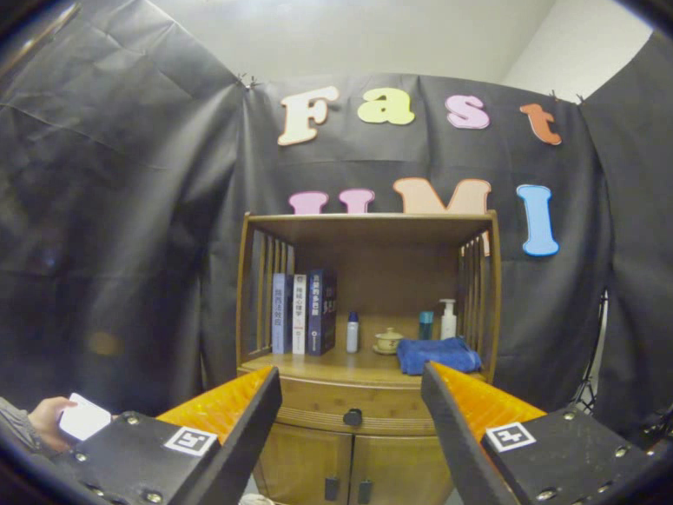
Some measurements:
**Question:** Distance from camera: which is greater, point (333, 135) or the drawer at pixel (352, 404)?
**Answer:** Point (333, 135).

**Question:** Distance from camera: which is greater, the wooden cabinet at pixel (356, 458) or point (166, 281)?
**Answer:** Point (166, 281).

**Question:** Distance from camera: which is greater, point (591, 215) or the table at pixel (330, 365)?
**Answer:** Point (591, 215).

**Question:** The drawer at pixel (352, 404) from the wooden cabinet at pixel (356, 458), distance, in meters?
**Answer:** 0.163 meters.

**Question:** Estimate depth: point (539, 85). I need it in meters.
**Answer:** 0.981 meters.

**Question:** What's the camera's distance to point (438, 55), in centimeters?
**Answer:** 105.4 centimeters.

